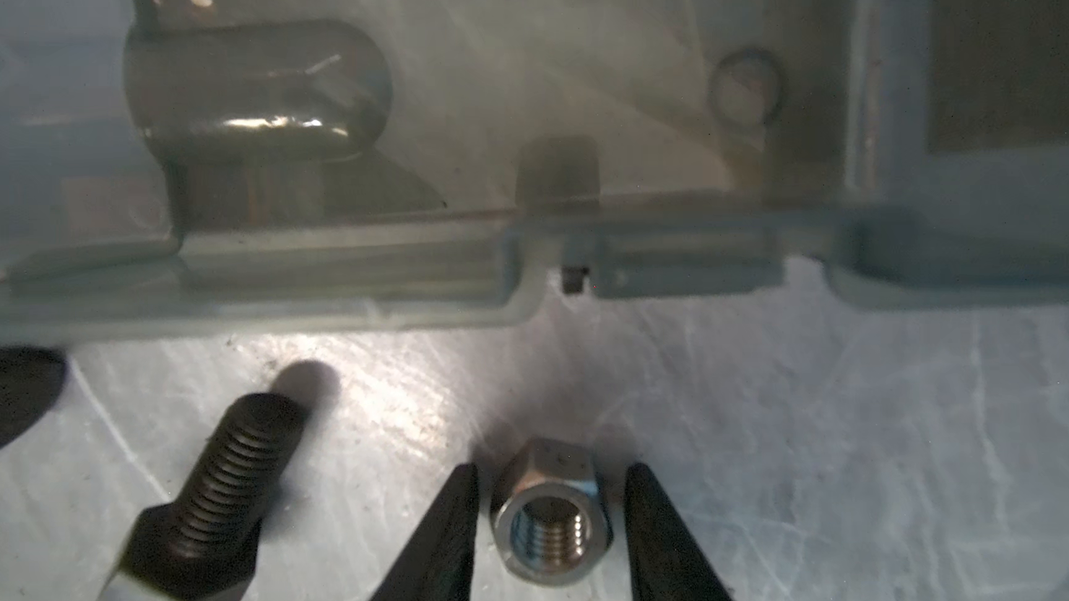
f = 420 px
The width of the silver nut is 2.4 centimeters.
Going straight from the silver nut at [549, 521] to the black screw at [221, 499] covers 6.7 centimeters.
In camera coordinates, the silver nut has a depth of 9.4 centimeters.
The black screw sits 8.4 centimeters from the camera.
